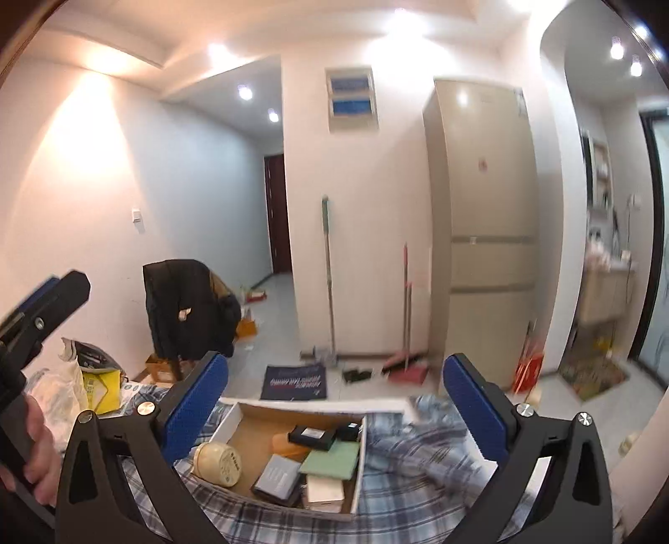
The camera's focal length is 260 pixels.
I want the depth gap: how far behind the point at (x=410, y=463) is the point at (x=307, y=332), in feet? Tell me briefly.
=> 5.1 feet more distance.
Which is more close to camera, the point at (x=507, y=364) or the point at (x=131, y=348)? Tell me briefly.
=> Looks like the point at (x=507, y=364).
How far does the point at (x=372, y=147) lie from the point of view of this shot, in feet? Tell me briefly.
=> 4.8 feet or so.
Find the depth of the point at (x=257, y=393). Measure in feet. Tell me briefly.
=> About 5.0 feet from the camera.
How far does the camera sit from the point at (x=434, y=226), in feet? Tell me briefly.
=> About 4.7 feet from the camera.
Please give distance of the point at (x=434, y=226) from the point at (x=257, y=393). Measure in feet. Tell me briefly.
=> Looks like 5.0 feet.
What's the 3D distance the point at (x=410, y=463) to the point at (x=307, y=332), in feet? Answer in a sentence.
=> I get 5.3 feet.
